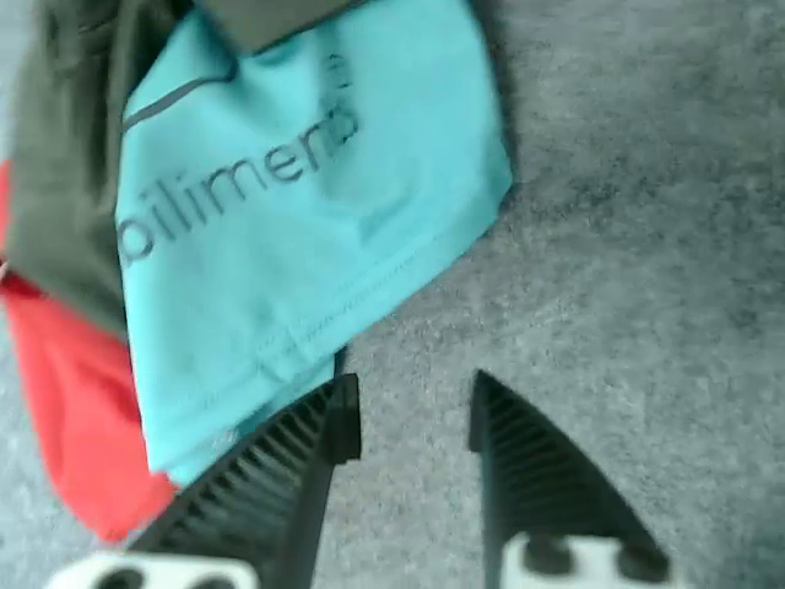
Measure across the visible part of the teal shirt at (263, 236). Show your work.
Physical size ≈ 12.3 cm
Opposite edges: (119, 255), (497, 208)
Size in the image = sqrt((497 - 119)^2 + (255 - 208)^2) = 381 px
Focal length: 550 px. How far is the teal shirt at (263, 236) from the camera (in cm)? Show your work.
Distance from the camera = focal length * physical size / size in the image = 550 * 12.3 / 381 = 17.8 cm
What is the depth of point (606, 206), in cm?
20.1
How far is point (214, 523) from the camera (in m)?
0.085
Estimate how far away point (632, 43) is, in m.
0.196
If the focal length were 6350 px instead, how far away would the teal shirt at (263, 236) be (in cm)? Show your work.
Distance from the camera = focal length * physical size / size in the image = 6350 * 12.3 / 381 = 205.0 cm
